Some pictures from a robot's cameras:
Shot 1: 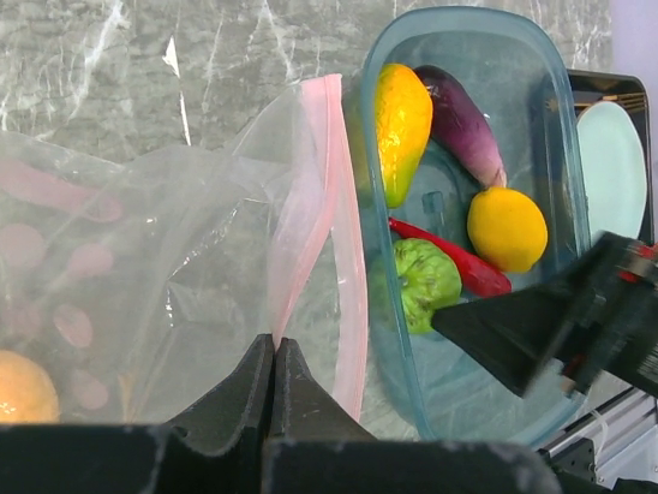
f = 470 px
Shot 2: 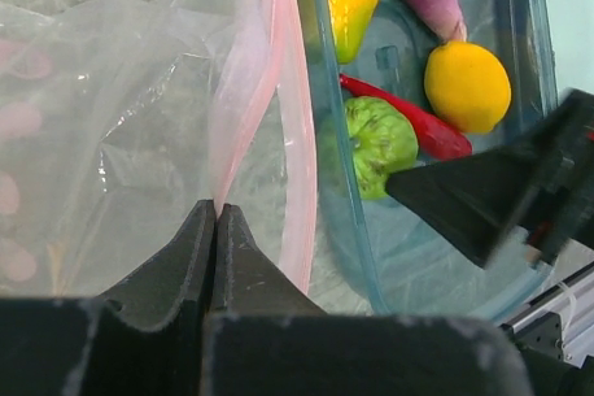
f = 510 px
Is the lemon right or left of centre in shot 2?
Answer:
Right.
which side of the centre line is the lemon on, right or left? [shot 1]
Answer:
Right.
